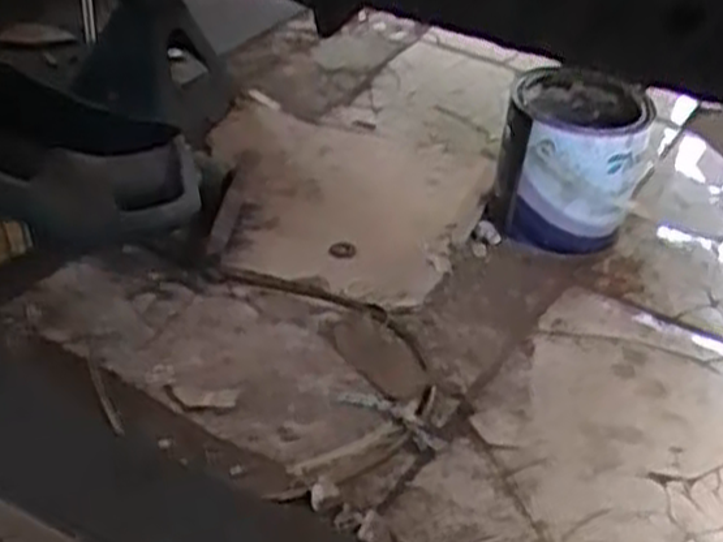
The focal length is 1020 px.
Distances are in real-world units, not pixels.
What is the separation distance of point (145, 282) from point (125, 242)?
2.13 inches

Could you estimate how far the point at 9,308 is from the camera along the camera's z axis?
88.0 centimetres

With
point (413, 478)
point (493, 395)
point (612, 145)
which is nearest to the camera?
point (413, 478)

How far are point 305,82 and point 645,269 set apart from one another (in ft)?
1.637

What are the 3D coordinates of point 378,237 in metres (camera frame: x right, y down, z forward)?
(0.017, -0.034, 1.041)

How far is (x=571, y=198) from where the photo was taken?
41.07 inches

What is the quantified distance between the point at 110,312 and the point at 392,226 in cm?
31.0

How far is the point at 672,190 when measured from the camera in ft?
3.793

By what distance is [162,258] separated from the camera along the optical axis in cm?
102.0

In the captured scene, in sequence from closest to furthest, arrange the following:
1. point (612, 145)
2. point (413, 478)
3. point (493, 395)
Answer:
point (413, 478), point (493, 395), point (612, 145)

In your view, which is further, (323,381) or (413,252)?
(413,252)

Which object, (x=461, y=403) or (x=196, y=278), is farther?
(x=196, y=278)

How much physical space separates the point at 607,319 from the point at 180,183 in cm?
43.9

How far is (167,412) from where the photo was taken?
0.842 meters

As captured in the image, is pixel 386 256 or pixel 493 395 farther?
pixel 386 256

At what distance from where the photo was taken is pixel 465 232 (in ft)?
3.523

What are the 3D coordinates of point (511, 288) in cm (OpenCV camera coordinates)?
(15.0, 1.8, 101.8)

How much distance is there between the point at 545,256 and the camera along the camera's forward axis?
1070 millimetres

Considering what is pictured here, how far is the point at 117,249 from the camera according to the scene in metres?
0.990

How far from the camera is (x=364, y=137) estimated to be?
47.33 inches

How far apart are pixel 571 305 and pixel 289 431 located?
33.7 centimetres

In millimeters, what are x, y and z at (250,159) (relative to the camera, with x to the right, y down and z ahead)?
(-126, -126, 1159)

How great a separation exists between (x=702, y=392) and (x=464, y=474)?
242 millimetres
